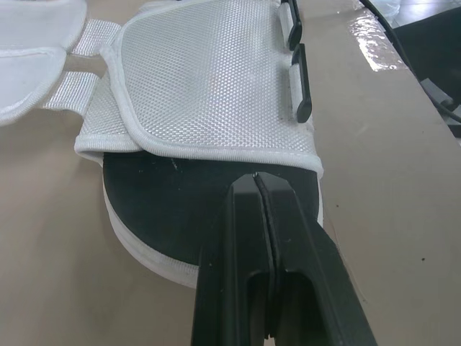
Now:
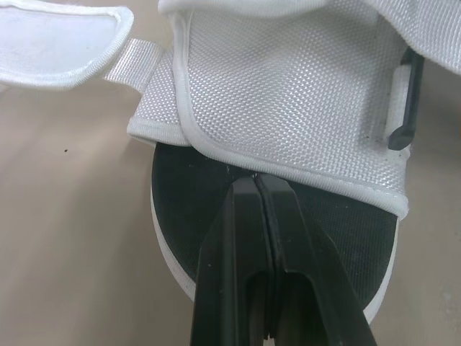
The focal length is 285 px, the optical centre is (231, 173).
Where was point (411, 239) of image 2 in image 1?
hidden
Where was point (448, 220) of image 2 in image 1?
hidden
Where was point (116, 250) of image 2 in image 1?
out of view
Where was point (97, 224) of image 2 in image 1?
out of view
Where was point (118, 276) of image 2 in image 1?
out of view
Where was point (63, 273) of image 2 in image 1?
out of view
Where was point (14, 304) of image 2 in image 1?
out of view
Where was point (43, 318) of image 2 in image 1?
out of view
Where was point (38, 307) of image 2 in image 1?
out of view
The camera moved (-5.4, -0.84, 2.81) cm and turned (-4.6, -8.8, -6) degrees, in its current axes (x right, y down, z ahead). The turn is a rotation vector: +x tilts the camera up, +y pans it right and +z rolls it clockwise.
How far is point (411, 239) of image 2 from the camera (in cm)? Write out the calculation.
In image 1: hidden, so can't triangulate
Estimated depth ≈ 10.1 cm
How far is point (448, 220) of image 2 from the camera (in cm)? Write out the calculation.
In image 1: hidden, so can't triangulate
Estimated depth ≈ 10.4 cm
